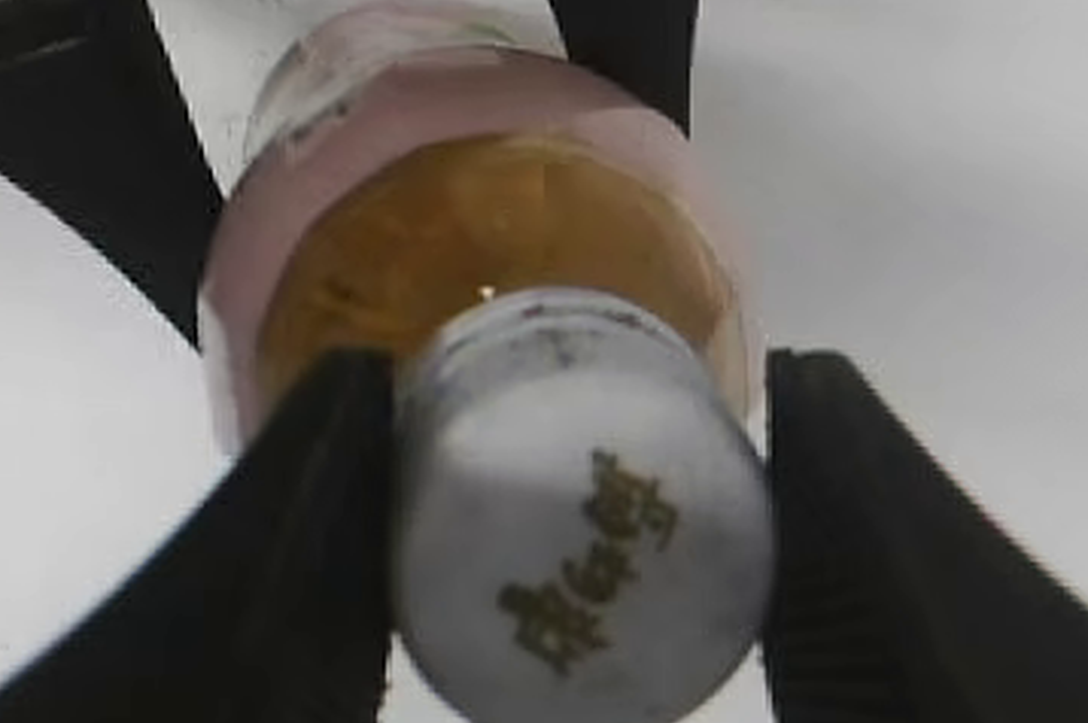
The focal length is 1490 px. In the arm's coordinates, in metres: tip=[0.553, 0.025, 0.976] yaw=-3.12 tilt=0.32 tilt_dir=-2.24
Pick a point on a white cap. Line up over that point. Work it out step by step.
White cap: pixel (585, 554)
Going straight down, the gripper lands at: (585, 469)
Offset right in the picture ≈ -0.002 m
Offset up in the picture ≈ -0.002 m
Picture right, in the arm's axes = (cos(yaw), sin(yaw)) = (cos(-3.12), sin(-3.12)) = (-1.000, -0.022)
Picture up, in the arm's axes = (-sin(yaw), cos(yaw)) = (0.022, -1.000)
Move = offset right × picture right + offset up × picture up = -0.002 × (-1.000, -0.022) + (-0.002) × (0.022, -1.000) = (0.002, 0.002) m
New position = tip + move = (0.553, 0.025) + (0.002, 0.002) = (0.555, 0.027) m
Distance to move = √(0.002² + 0.002²) = 0.003 m
Lined up already (within 0.02 m)? 0.003 < 0.02, so yes
